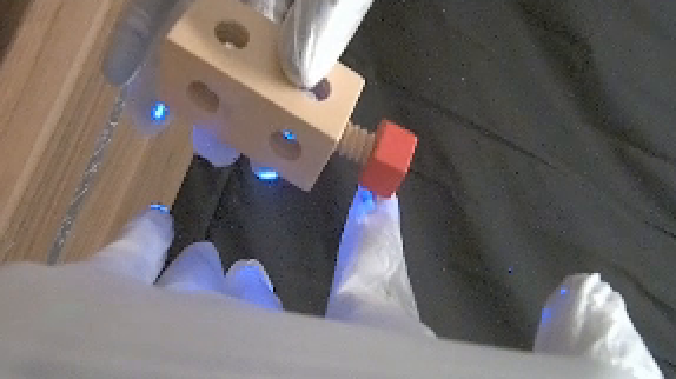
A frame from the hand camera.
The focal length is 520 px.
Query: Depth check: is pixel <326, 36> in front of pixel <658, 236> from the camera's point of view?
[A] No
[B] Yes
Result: [B] Yes
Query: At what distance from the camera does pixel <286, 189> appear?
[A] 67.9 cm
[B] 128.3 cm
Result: [A] 67.9 cm
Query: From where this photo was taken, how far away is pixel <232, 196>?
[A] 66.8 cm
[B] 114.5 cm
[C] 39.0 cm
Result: [A] 66.8 cm
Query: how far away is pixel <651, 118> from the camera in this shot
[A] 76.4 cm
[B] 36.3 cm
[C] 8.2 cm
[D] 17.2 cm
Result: [A] 76.4 cm
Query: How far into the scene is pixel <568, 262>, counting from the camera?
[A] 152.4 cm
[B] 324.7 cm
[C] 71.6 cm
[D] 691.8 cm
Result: [C] 71.6 cm
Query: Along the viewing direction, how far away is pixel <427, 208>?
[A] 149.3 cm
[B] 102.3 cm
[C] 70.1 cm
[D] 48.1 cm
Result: [C] 70.1 cm
